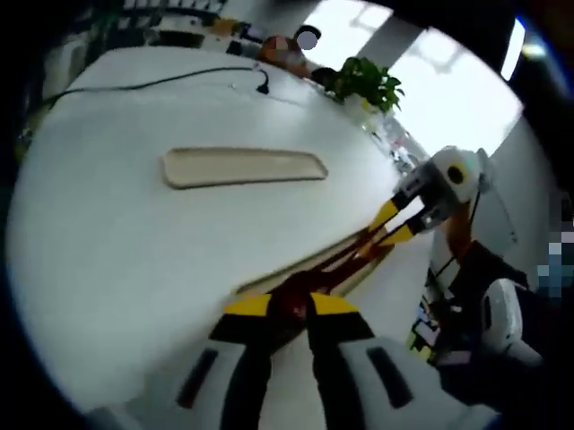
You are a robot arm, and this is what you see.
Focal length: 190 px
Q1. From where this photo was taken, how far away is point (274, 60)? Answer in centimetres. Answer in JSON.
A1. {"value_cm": 88.9}

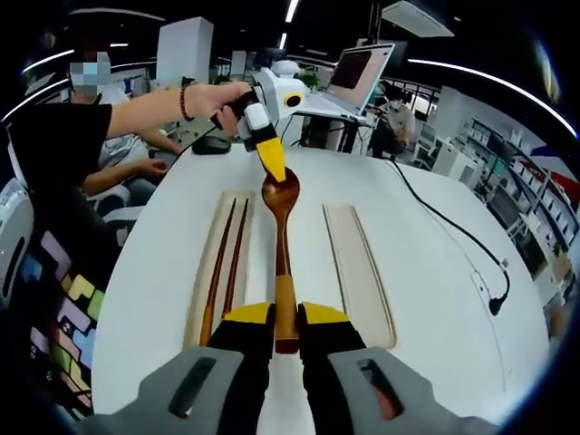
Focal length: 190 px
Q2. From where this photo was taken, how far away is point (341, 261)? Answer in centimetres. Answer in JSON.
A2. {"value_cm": 22.7}

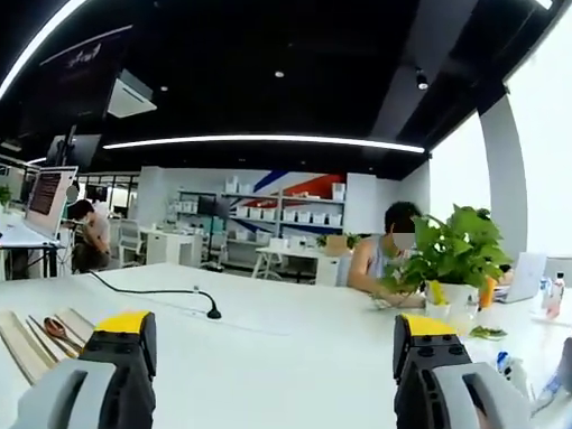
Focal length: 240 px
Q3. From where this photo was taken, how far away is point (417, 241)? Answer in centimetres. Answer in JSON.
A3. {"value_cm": 65.6}

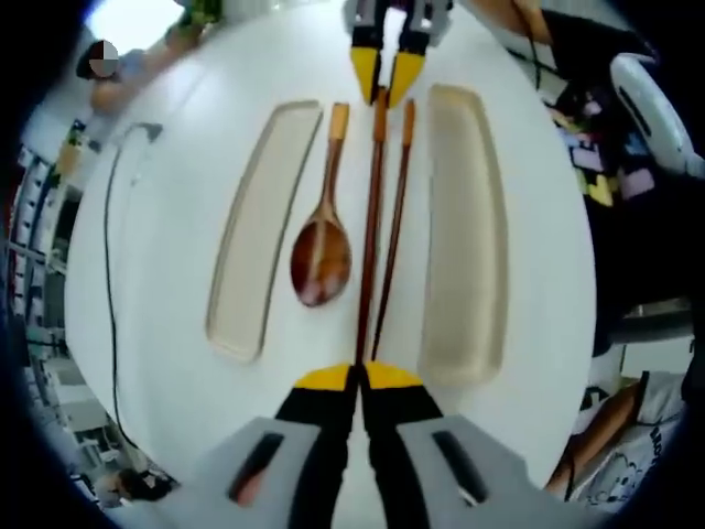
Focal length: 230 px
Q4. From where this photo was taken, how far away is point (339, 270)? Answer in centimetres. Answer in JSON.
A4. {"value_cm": 14.6}

